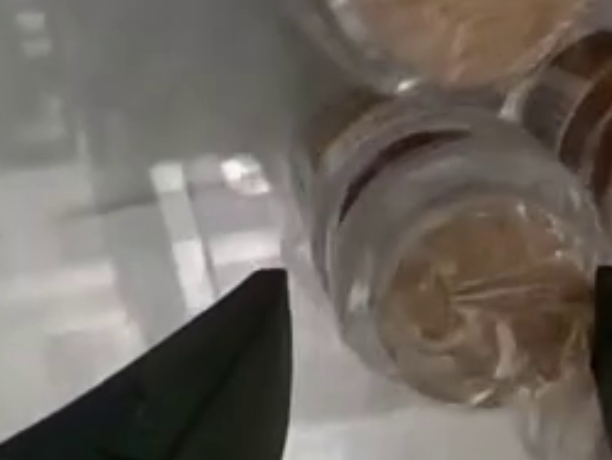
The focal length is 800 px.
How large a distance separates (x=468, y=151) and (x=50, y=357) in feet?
0.34

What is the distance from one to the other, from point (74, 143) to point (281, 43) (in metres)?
0.04

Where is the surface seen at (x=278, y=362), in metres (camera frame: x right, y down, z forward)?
(-0.003, 0.015, 0.096)

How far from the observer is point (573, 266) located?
0.10 metres

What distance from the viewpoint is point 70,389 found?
171 mm

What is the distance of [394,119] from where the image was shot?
0.12m

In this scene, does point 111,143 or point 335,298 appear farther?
point 111,143

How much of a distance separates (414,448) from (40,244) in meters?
0.10

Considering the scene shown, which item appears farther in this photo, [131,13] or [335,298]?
[131,13]

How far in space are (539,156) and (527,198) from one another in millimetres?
10

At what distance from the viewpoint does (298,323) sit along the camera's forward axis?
0.17 meters

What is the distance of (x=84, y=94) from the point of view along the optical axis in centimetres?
14.9

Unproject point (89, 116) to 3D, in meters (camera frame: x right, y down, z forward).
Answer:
(-0.040, -0.021, 0.151)

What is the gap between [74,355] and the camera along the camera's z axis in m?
0.17

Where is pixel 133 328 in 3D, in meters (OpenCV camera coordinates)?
(-0.034, 0.020, 0.168)

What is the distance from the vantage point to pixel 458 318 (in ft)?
0.33

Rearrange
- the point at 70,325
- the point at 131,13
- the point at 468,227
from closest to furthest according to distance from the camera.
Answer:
1. the point at 468,227
2. the point at 131,13
3. the point at 70,325

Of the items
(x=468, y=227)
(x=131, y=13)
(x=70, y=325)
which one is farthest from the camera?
(x=70, y=325)

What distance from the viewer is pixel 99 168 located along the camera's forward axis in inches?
6.08

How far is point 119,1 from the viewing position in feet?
0.47

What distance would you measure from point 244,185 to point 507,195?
7.1 cm

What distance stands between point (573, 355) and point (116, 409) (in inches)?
2.46
